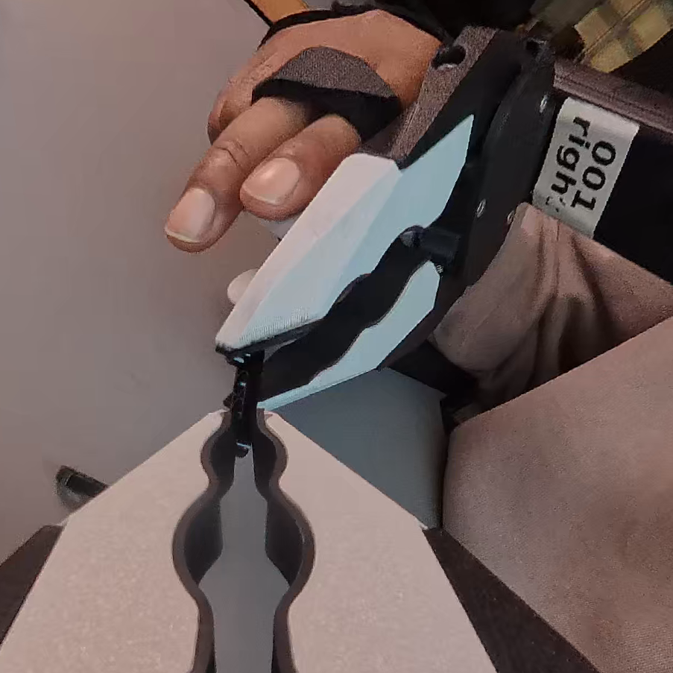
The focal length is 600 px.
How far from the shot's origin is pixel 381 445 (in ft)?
1.078

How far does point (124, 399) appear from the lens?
208mm

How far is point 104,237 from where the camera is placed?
0.258 m

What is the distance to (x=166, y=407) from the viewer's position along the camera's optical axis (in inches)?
8.72

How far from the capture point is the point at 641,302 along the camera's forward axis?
0.409 meters

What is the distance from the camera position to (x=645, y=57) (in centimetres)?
141.6

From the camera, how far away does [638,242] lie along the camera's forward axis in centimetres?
23.6

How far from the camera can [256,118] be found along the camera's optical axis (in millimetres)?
196

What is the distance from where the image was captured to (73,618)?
0.225 ft

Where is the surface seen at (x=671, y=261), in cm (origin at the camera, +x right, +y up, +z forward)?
(10.7, 2.0, 22.8)
